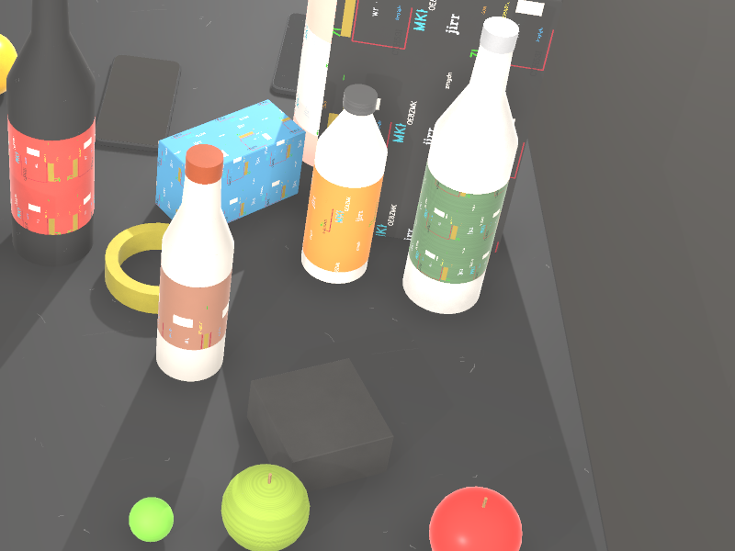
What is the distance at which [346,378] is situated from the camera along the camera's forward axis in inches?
50.08

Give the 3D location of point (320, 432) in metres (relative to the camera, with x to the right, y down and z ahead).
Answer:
(-0.039, 0.129, 1.224)

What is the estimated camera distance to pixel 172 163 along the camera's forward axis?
55.78 inches

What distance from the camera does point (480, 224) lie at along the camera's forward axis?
1343mm

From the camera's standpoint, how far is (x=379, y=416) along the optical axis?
1.246 meters

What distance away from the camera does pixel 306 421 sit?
4.038 feet

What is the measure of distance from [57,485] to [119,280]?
0.224 metres

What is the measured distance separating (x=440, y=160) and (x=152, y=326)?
302mm

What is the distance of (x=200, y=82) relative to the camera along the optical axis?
1633 mm

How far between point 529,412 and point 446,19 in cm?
35.9

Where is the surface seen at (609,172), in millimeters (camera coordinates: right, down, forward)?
(341, -146, 2094)

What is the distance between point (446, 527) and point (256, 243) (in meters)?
0.409

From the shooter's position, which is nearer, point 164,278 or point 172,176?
point 164,278

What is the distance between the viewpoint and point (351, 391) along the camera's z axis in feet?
4.140

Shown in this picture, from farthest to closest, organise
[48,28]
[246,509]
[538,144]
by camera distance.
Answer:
[538,144] → [48,28] → [246,509]

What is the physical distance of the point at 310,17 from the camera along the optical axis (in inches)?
57.18

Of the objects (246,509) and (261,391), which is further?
(261,391)
